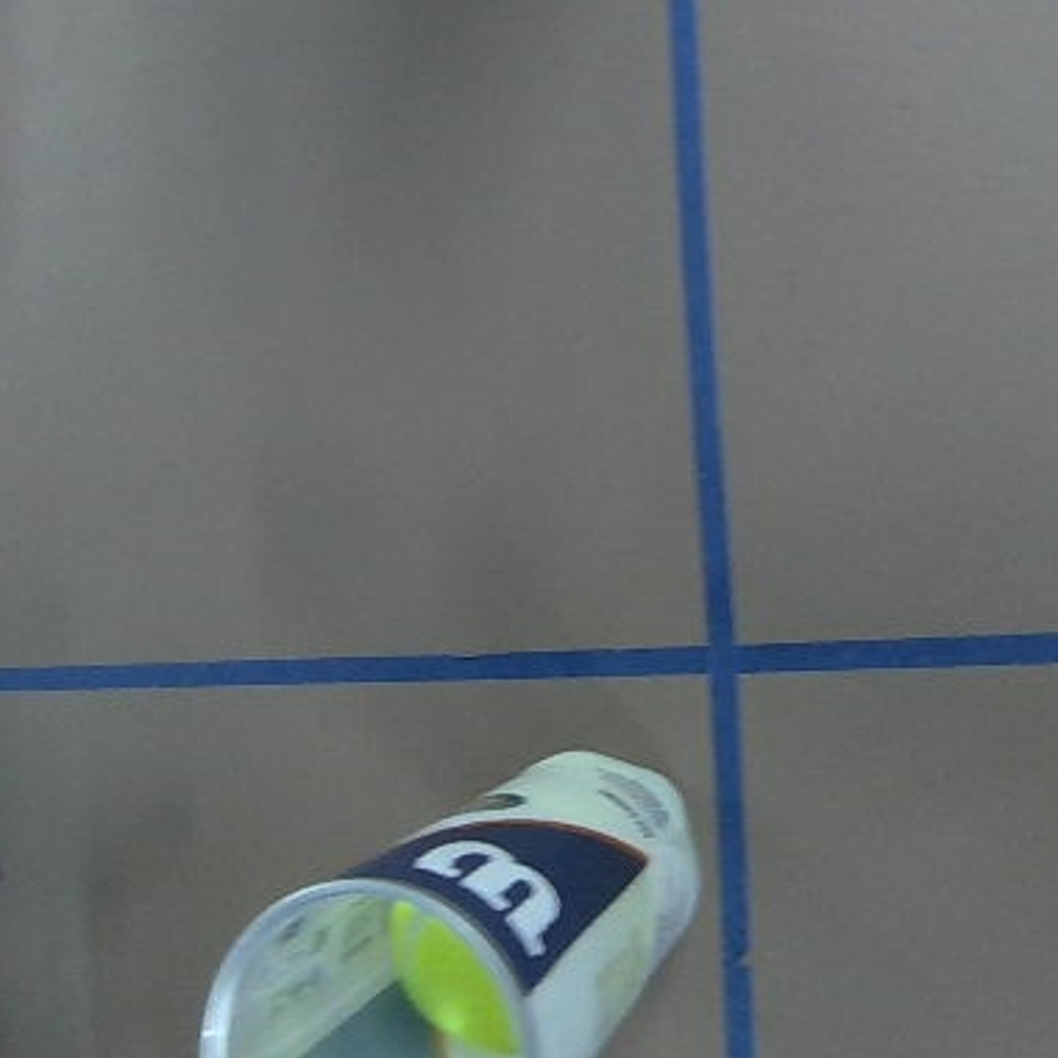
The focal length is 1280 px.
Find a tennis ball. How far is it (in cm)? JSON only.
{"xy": [449, 987], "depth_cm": 35.5}
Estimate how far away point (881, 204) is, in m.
0.443
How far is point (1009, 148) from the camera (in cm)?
42.9
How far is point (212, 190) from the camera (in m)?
0.533
